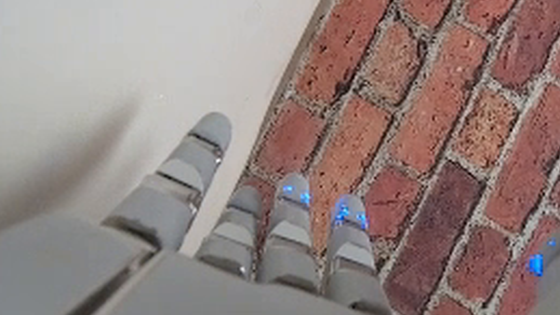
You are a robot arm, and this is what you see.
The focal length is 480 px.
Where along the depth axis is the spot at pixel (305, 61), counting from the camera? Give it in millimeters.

596 millimeters

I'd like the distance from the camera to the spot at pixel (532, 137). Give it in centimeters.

56.8 centimeters

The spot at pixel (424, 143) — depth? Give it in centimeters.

57.8 centimeters

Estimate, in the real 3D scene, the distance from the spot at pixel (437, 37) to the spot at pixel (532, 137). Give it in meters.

0.166 meters

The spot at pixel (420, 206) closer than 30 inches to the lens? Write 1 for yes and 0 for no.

1

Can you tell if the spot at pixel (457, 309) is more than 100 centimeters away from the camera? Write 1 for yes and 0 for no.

0

